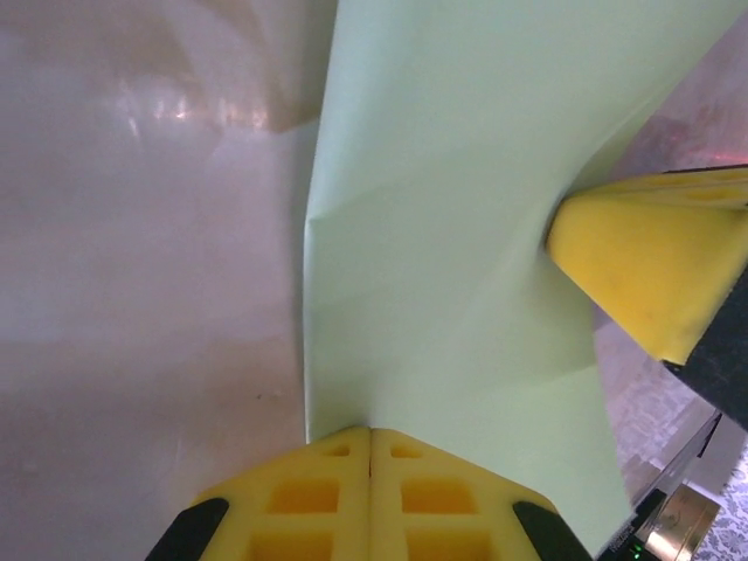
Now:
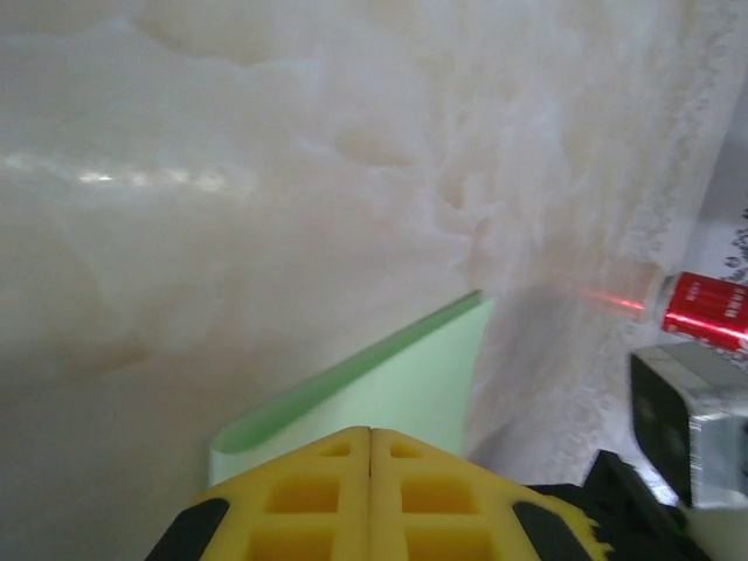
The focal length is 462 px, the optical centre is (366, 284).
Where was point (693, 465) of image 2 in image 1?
out of view
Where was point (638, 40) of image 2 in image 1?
out of view
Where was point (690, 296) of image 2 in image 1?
out of view
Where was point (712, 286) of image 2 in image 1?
out of view
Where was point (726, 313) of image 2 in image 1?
out of view
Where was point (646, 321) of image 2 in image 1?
out of view
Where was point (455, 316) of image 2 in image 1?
out of view
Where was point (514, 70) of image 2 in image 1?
out of view
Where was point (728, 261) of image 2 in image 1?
out of view
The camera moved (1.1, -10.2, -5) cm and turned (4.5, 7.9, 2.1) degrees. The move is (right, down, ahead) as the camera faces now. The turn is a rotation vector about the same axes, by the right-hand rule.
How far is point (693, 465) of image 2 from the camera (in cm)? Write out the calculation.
Same point in image 1: out of view, so can't triangulate
Depth by eye ≈ 13.6 cm
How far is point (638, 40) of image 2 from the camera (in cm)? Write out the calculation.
Same point in image 1: out of view, so can't triangulate
Depth by eye ≈ 19.4 cm
